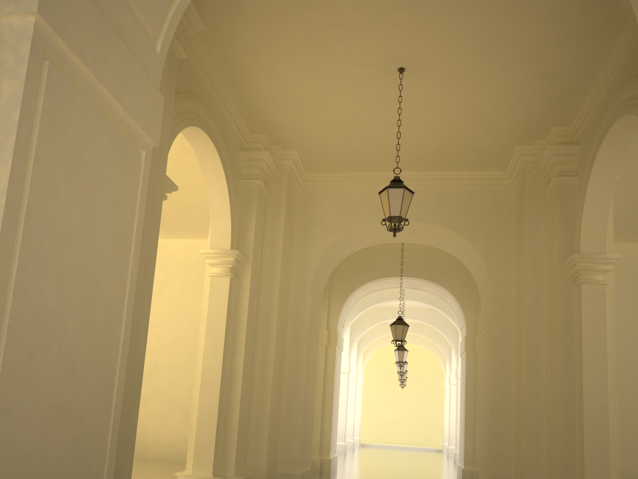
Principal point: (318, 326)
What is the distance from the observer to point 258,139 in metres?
10.1

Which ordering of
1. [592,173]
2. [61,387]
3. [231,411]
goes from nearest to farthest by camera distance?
[61,387]
[592,173]
[231,411]

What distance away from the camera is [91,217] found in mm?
3511

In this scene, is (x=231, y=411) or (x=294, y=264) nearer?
(x=231, y=411)

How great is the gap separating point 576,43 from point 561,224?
2.77 m

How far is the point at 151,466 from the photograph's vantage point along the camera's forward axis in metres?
14.1

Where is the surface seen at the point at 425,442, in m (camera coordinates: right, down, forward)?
(7.03, 7.66, 36.10)

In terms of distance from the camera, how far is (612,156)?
7806 millimetres

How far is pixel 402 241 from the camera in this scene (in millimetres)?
12510

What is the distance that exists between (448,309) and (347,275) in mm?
6169

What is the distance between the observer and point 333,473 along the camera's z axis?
50.7 feet

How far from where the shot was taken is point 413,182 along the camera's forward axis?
11227mm

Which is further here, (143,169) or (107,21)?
(143,169)

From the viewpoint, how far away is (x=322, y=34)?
732cm

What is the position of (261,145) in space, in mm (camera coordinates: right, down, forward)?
(-1065, -3353, 10084)

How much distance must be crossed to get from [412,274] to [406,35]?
881cm

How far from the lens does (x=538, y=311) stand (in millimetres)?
9538

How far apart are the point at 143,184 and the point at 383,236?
8.56 m

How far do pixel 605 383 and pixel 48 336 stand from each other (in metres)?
7.72

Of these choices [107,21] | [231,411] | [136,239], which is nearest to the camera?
[107,21]

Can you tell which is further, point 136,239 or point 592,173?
point 592,173

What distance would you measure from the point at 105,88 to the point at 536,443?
8333 mm

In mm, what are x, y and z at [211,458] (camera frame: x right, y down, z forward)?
(-1745, 2143, 8860)
